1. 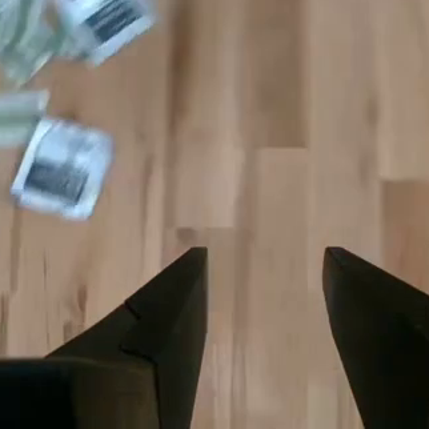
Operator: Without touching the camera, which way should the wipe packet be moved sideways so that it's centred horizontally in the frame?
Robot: Right
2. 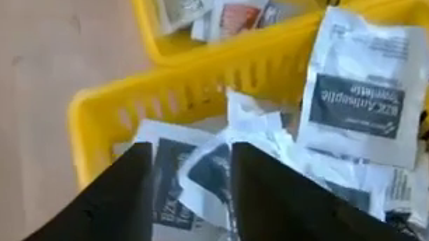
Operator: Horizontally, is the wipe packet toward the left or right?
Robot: Right
